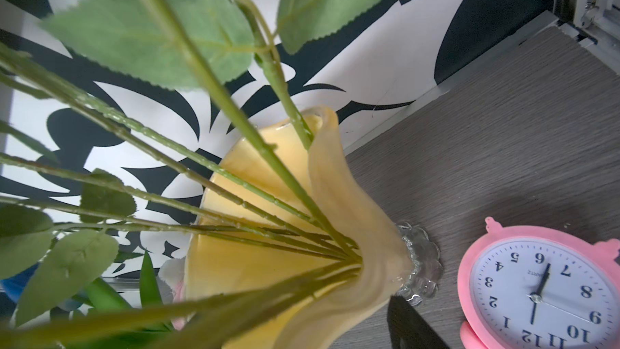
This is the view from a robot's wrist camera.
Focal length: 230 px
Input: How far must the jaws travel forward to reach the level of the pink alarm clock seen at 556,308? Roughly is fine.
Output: Approximately 0.05 meters.
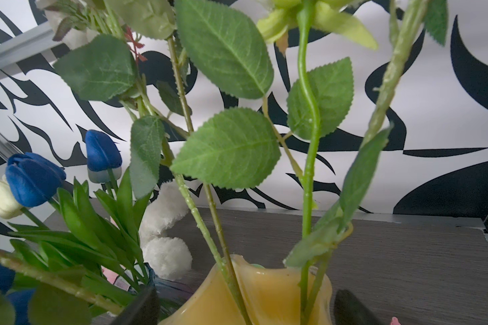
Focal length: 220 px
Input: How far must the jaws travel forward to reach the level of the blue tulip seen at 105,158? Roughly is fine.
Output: Approximately 0.16 meters.
